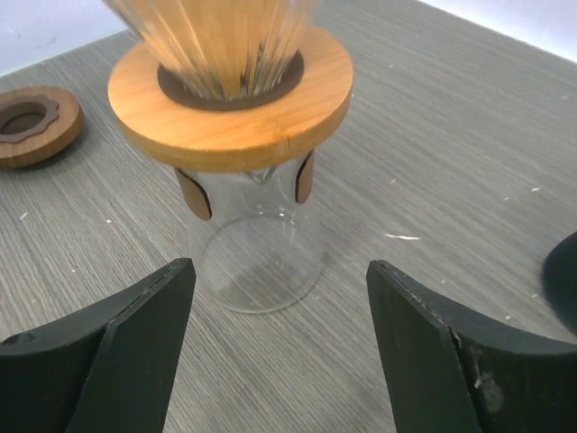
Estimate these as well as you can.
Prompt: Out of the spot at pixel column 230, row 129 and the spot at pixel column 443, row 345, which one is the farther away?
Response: the spot at pixel column 230, row 129

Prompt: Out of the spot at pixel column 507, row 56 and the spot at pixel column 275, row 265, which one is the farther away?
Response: the spot at pixel column 507, row 56

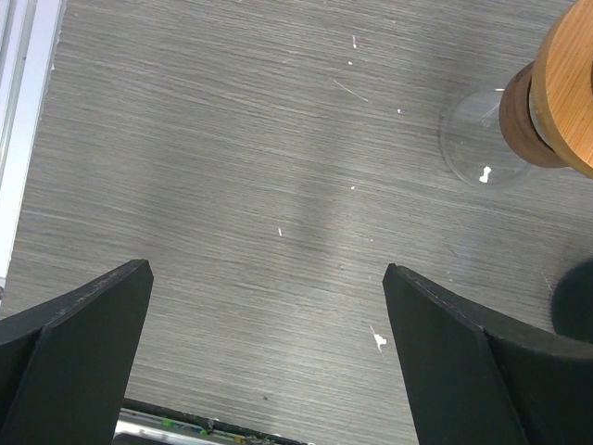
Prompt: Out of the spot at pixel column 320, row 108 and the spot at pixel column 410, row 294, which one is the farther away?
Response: the spot at pixel column 320, row 108

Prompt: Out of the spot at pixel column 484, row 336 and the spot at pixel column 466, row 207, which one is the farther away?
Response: the spot at pixel column 466, row 207

